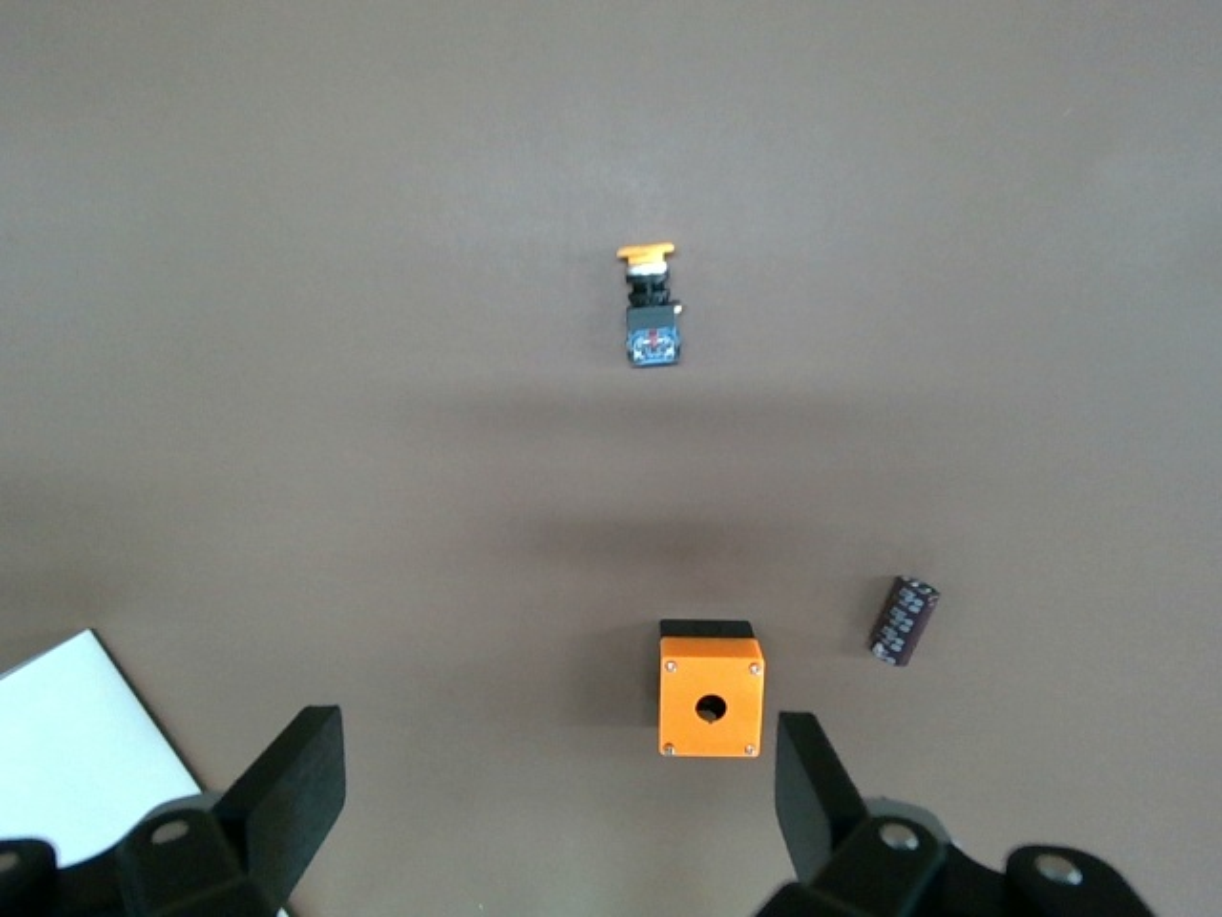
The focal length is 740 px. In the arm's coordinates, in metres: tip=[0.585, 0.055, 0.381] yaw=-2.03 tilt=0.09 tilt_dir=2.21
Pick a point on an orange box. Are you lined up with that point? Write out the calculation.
Orange box: at (711, 698)
Spot straight below the gripper: (617, 439)
Error right in the image ≈ 0.067 m
Error up in the image ≈ -0.185 m
Image right, in the arm's axes = (cos(yaw), sin(yaw)) = (cos(-2.03), sin(-2.03)) = (-0.443, -0.896)
Image up, in the arm's axes = (-sin(yaw), cos(yaw)) = (0.896, -0.443)
Move = error right × image right + error up × image up = 0.067 × (-0.443, -0.896) + (-0.185) × (0.896, -0.443) = (-0.195, 0.022) m
New position = tip + move = (0.585, 0.055) + (-0.195, 0.022) = (0.390, 0.077) m
Distance to move = √((-0.195)² + 0.022²) = 0.196 m
Lined up (within 0.02 m)? 0.196 ≥ 0.02, so no
